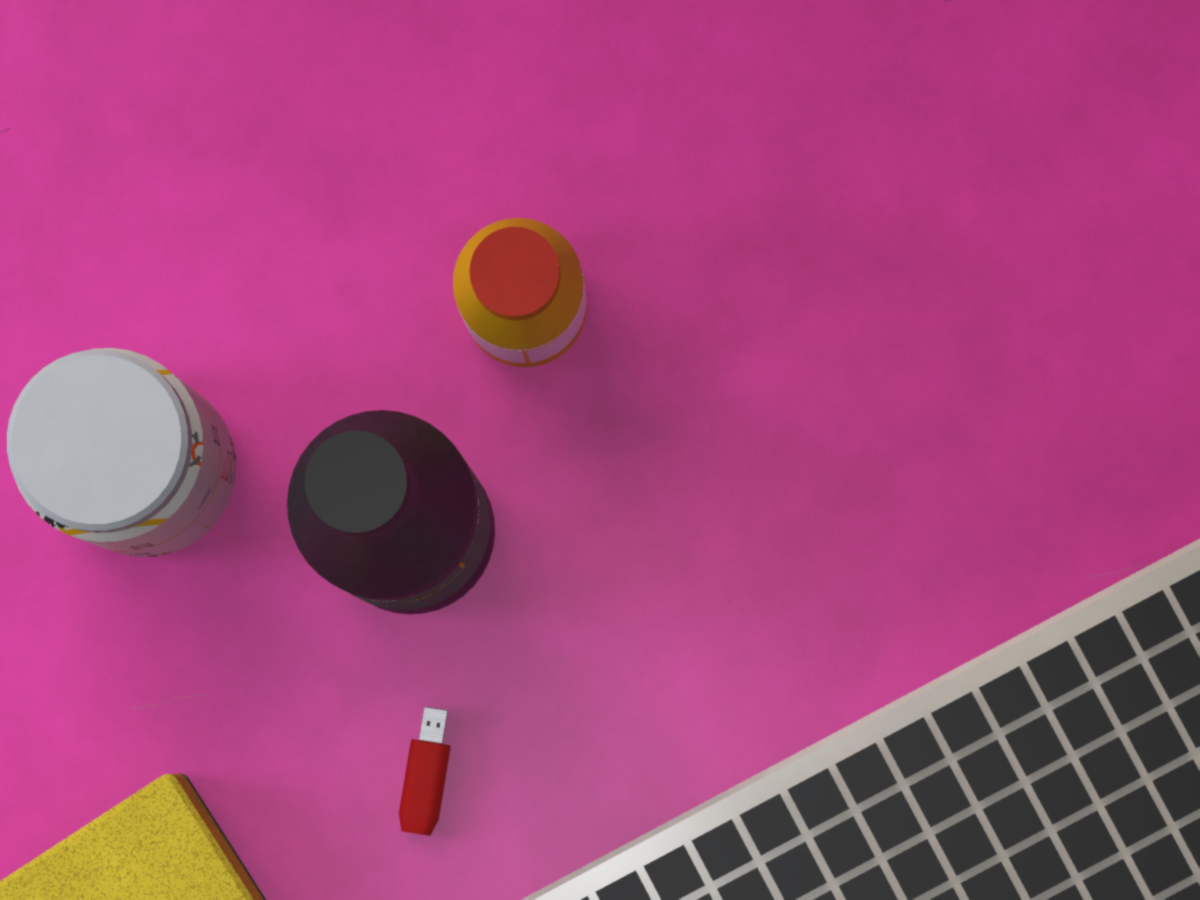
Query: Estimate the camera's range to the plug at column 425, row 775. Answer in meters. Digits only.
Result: 1.27
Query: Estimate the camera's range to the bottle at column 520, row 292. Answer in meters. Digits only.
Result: 1.20
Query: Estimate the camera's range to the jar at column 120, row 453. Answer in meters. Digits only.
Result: 1.17
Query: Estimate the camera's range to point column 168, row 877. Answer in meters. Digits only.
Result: 1.25
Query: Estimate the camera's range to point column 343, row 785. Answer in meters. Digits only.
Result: 1.28
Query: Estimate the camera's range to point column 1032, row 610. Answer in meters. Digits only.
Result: 1.28
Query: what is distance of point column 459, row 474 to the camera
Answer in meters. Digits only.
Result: 1.14
